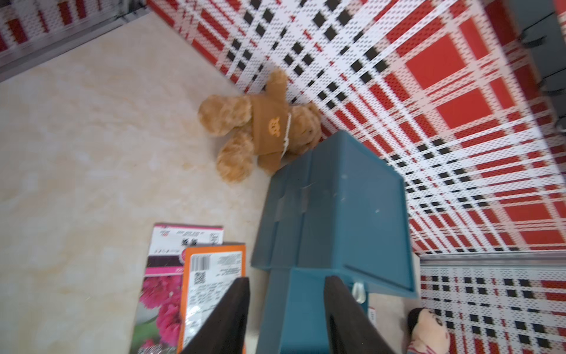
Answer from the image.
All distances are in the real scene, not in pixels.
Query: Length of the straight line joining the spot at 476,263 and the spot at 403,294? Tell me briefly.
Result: It's about 0.637 meters.
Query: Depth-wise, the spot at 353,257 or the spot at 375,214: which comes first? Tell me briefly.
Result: That's the spot at 353,257.
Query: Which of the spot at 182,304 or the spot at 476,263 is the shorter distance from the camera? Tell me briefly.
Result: The spot at 182,304 is closer.
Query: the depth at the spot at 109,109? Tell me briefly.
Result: The camera is 0.339 meters from the spot at 109,109.
